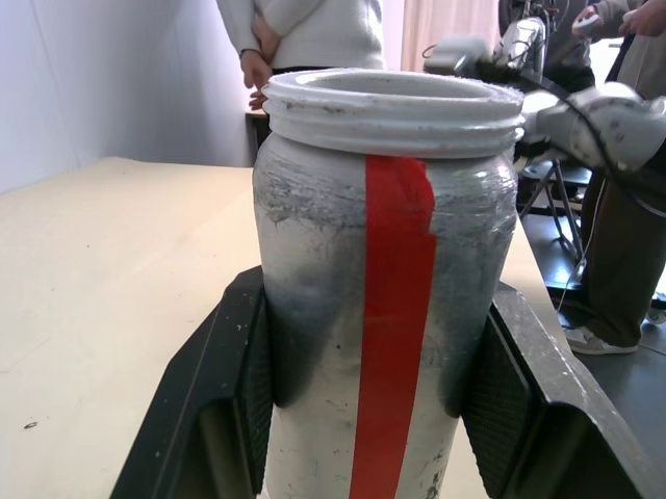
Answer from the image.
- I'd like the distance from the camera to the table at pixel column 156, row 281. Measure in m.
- 0.374 metres
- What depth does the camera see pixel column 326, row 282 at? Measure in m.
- 0.063 metres
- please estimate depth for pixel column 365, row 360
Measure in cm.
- 6.7 centimetres
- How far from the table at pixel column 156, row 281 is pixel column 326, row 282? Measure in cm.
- 35.0 centimetres
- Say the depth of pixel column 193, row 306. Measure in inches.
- 13.2 inches
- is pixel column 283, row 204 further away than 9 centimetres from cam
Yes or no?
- no
